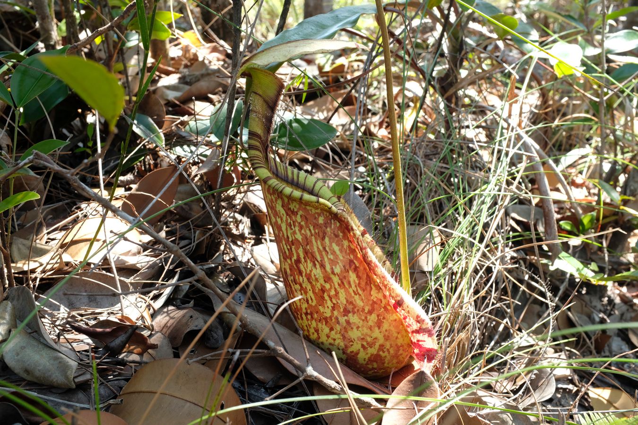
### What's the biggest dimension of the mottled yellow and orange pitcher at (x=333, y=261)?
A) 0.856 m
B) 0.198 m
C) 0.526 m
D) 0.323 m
B

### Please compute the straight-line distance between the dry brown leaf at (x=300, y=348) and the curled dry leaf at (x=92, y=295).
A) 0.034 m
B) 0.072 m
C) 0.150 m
C

